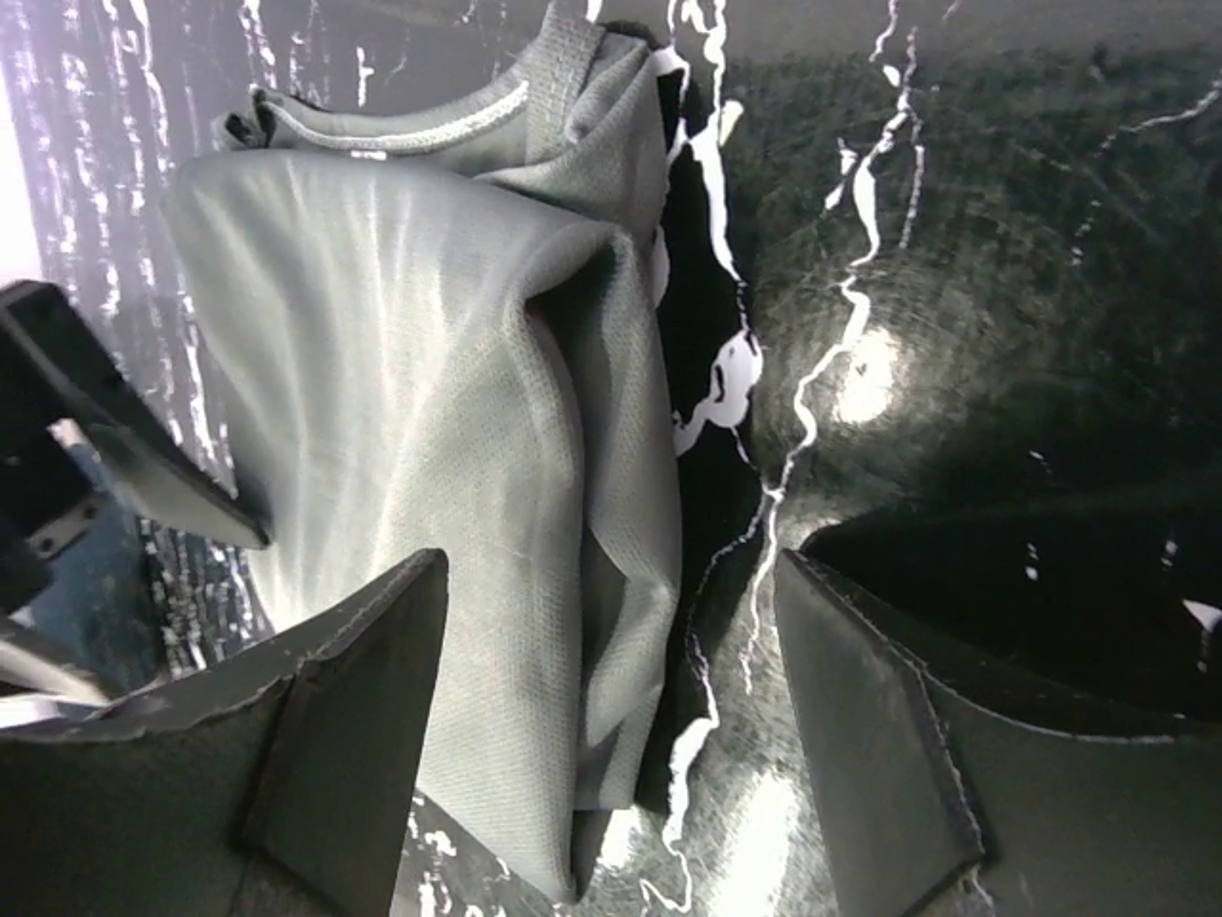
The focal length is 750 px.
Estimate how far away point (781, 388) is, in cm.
14.5
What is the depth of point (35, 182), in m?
0.60
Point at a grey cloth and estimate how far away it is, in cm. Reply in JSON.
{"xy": [417, 285], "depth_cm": 17.2}
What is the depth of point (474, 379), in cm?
14.6
